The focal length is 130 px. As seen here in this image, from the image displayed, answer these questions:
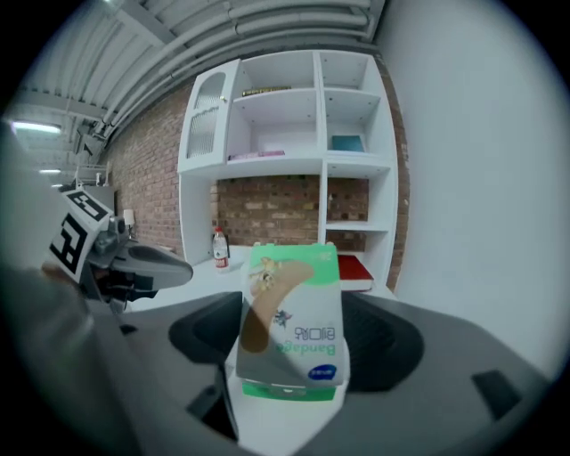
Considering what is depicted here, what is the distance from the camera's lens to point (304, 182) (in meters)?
0.78

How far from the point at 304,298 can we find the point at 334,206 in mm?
764

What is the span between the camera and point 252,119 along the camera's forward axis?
25.01 inches

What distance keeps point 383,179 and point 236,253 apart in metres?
0.90

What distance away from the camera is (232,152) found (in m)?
0.56

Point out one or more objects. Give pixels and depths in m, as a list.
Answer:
- box (292, 326): 0.073 m

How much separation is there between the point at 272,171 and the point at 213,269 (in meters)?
0.61

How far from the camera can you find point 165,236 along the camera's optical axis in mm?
1058

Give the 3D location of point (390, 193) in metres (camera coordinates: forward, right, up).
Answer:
(0.446, 0.403, 0.132)

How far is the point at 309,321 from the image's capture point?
0.240 feet

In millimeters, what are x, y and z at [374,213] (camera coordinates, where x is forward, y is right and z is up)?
(590, 423, 68)

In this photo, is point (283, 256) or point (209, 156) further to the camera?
point (209, 156)

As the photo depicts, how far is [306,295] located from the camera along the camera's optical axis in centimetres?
8.2

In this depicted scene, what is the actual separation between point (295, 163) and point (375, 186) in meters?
0.40

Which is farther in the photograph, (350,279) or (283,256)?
(350,279)

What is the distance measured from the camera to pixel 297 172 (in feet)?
2.21

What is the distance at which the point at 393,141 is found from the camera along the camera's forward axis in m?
0.40

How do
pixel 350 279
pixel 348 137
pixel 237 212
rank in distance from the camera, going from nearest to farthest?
pixel 350 279 → pixel 348 137 → pixel 237 212
